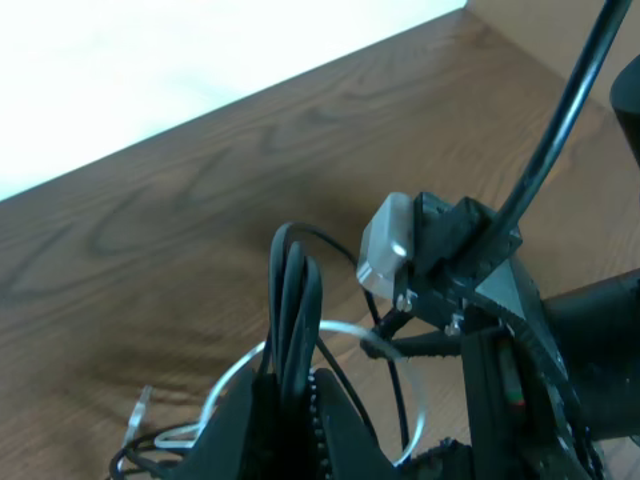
Find the depth of point (264, 184).
Options: 7.4 inches | 14.6 inches | 20.6 inches | 10.4 inches
20.6 inches
Out of point (140, 379) and point (583, 136), which one is the farther away?
Options: point (583, 136) | point (140, 379)
point (583, 136)
how about point (444, 144), is it farther than 50 inches from the camera
Options: Yes | No
No
